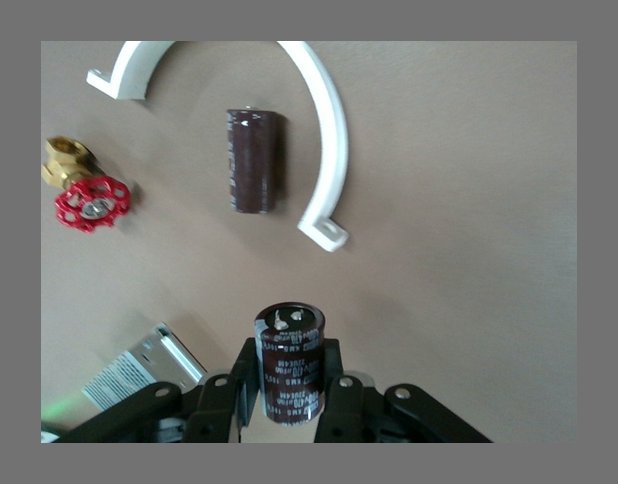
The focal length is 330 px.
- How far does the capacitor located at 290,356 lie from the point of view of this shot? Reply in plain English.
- Around 12.7 cm.
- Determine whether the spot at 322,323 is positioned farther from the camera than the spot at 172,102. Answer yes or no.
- no
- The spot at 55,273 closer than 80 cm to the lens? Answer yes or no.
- yes
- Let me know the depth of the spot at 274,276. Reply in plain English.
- I'd say 25.1 cm.
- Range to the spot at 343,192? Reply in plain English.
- The depth is 21.1 cm.
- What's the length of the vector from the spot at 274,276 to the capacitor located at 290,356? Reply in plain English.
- Somewhere around 12.7 cm.
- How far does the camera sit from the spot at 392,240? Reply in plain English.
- Roughly 21.2 cm from the viewpoint.
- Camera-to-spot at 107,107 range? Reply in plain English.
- It's about 24.5 cm away.
